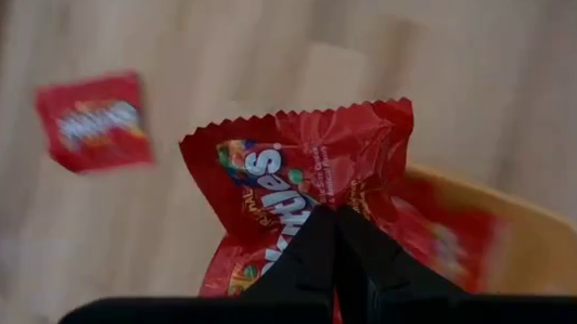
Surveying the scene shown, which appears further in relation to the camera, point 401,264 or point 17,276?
point 17,276

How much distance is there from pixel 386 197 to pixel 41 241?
28.1 cm

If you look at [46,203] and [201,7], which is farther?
[46,203]

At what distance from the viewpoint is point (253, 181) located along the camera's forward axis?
0.347 ft

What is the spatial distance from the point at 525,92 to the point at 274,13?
16.3cm

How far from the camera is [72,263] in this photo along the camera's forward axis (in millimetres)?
270

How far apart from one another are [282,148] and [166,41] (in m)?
0.186

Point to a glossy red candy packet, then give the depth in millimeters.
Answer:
[292,180], 103 millimeters

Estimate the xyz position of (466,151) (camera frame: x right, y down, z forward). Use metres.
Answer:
(0.110, -0.007, 0.214)

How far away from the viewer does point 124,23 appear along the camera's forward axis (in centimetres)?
25.2

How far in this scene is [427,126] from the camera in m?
0.217

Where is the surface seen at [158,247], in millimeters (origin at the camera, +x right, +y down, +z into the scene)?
(-94, 62, 256)

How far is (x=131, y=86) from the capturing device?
0.810ft

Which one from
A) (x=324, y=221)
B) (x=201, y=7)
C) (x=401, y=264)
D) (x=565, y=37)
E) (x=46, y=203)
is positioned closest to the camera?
(x=401, y=264)

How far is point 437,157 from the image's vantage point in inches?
8.55

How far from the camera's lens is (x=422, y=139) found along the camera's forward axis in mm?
218

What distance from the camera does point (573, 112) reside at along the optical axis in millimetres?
202

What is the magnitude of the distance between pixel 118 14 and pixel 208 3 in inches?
2.71
